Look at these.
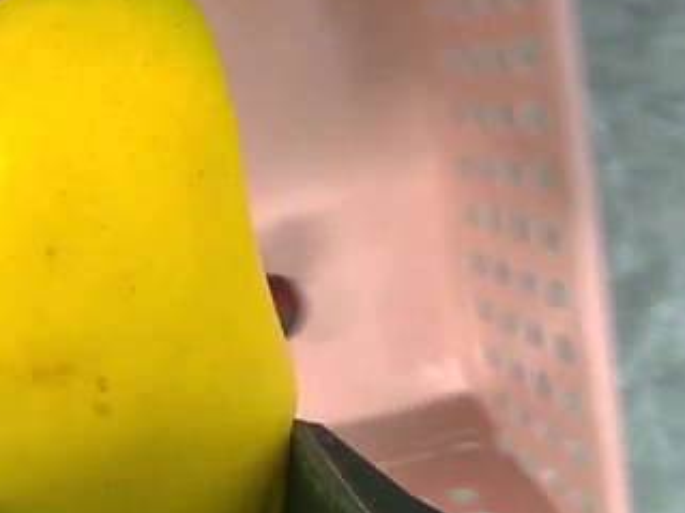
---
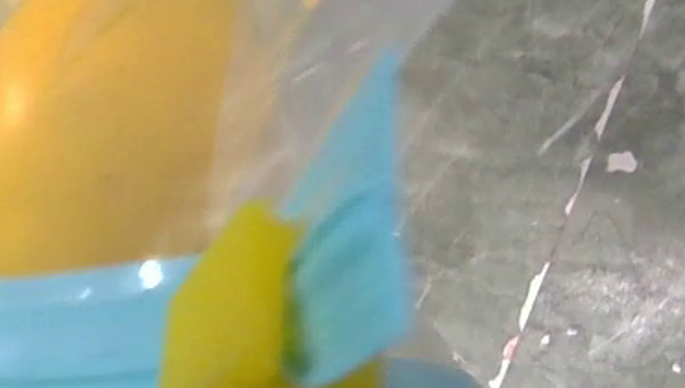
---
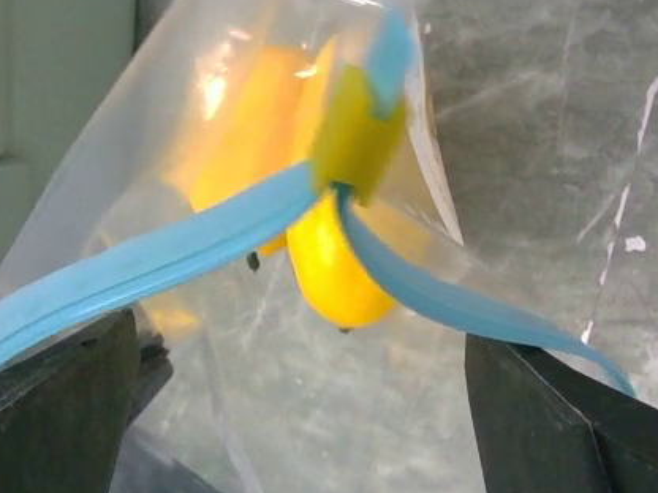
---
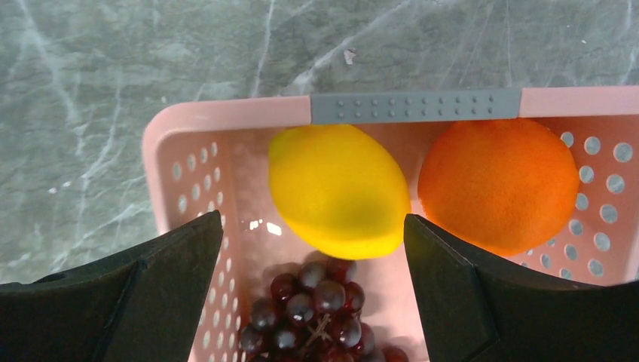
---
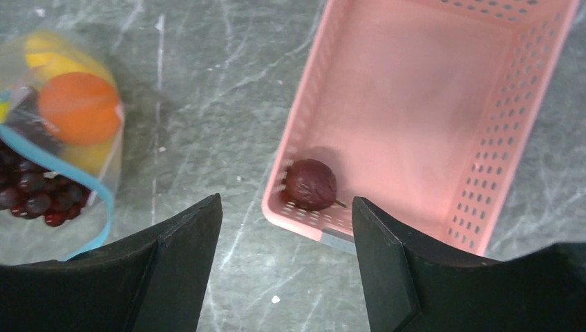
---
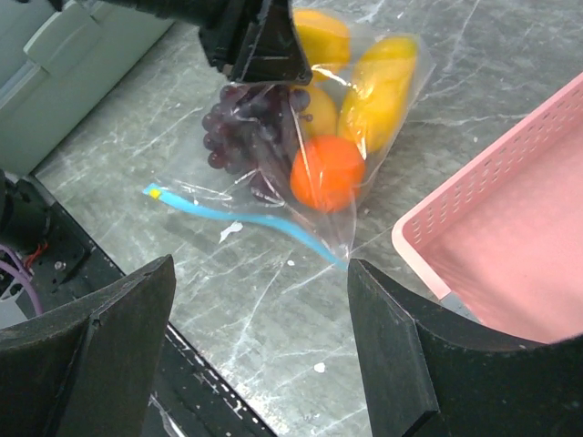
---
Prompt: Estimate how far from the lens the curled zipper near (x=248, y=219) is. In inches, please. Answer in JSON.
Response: {"answer_in": 17.7}

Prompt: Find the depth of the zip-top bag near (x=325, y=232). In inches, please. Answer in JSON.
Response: {"answer_in": 15.9}

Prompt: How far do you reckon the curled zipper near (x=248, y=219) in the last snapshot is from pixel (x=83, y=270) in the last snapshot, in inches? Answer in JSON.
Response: {"answer_in": 9.0}

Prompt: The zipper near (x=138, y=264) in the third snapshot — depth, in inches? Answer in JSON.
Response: {"answer_in": 4.8}

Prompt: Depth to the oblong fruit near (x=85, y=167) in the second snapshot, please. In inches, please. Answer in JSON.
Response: {"answer_in": 4.2}

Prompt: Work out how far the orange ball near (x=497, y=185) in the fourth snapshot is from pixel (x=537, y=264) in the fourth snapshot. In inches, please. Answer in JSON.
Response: {"answer_in": 3.9}

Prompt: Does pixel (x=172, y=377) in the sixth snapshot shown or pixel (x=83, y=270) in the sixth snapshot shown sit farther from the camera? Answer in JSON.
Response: {"answer": "pixel (x=83, y=270) in the sixth snapshot shown"}

